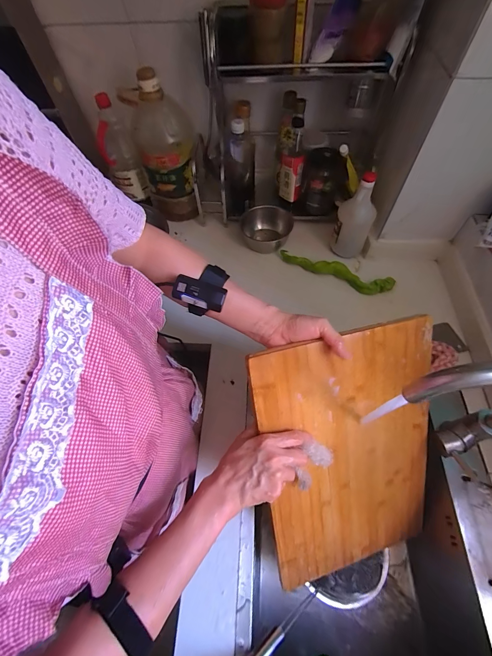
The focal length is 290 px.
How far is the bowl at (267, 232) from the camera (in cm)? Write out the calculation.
Edge pixels: (240, 226), (293, 226)
Physical span ≈ 15.0 cm
Span in pixels = 293 - 240 = 53 px
Distance = focal length * physical span / span in pixels = 290 * 15.0 / 53 = 82.1 cm
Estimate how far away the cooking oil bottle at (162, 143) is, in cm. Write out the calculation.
Edge pixels: (140, 67), (192, 219)
Physical span ≈ 42.6 cm
Span in pixels = sqrt((192 - 140)^2 + (219 - 67)^2) = 161 px
Distance = focal length * physical span / span in pixels = 290 * 42.6 / 161 = 76.7 cm
